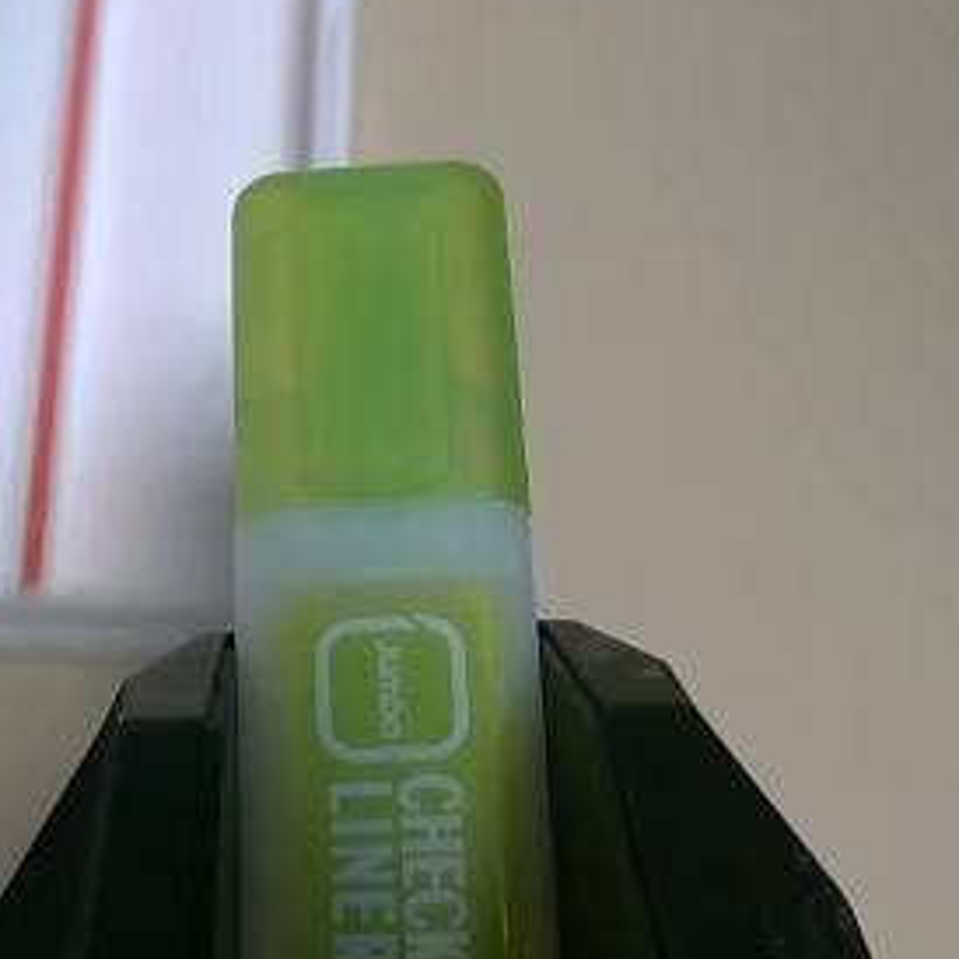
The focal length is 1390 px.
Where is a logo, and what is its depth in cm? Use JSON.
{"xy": [386, 673], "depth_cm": 10.5}
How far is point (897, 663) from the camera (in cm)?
18.6
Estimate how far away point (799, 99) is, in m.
0.210
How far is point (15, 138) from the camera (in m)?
0.204
